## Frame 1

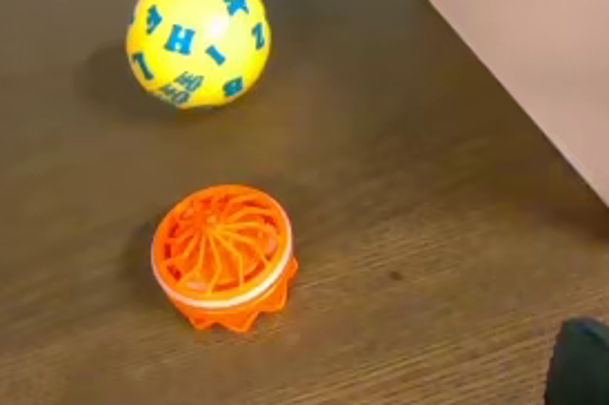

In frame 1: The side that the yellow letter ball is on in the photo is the left.
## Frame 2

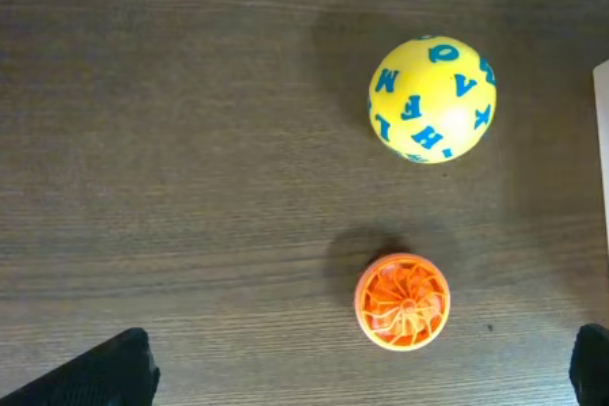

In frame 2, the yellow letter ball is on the right.
